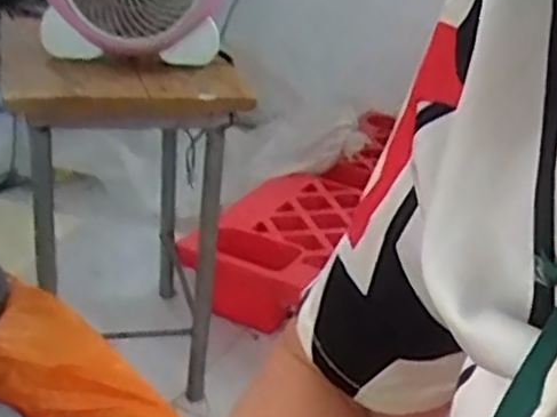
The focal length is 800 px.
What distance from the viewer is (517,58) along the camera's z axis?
0.824 feet

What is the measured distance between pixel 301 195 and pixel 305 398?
1291 millimetres

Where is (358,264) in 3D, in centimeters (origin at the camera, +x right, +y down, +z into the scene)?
(3.5, 2.5, 35.0)

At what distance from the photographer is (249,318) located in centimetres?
140.2

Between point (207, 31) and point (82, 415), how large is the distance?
548 millimetres

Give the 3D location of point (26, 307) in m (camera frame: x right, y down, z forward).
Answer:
(-0.353, 0.140, 1.121)

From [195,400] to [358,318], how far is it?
950mm

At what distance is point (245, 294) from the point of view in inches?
54.24

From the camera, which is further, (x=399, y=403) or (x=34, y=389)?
(x=34, y=389)

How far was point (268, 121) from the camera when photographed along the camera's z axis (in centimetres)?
184.9

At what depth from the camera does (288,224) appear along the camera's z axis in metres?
1.545

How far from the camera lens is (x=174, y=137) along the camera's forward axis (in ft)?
4.094

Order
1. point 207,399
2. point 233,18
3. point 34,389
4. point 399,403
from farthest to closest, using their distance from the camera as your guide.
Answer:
point 233,18
point 207,399
point 34,389
point 399,403

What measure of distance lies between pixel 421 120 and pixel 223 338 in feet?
3.606

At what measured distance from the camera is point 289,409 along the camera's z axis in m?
0.373

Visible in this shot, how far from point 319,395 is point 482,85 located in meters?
0.186

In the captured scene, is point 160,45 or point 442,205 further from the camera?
point 160,45

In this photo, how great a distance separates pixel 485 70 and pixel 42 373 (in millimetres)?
874

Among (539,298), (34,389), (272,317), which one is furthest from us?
(272,317)

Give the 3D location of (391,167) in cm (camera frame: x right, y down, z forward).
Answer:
(5.0, -1.8, 35.2)

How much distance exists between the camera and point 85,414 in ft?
3.277

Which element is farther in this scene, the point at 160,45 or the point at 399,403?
the point at 160,45

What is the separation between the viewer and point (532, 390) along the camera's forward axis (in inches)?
8.84
